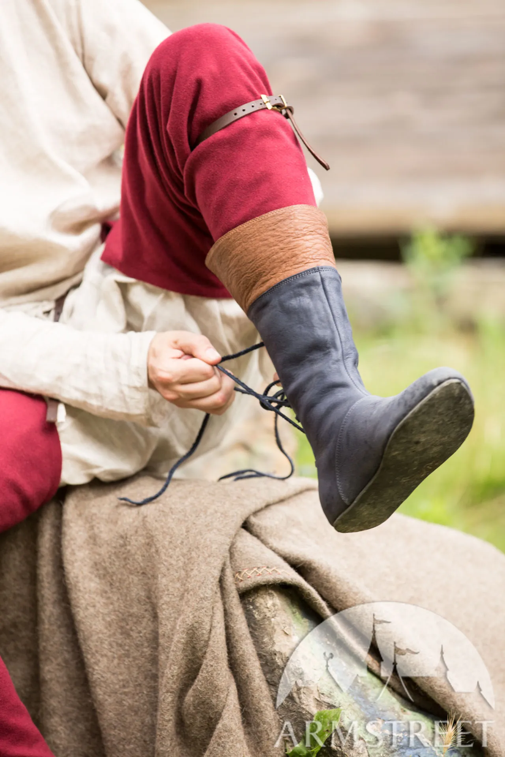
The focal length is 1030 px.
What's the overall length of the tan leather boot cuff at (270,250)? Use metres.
0.133 metres
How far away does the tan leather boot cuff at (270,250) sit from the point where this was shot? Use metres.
1.119 metres
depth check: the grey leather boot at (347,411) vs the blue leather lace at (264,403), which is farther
The blue leather lace
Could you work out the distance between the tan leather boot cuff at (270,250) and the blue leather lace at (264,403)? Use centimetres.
21.1 centimetres
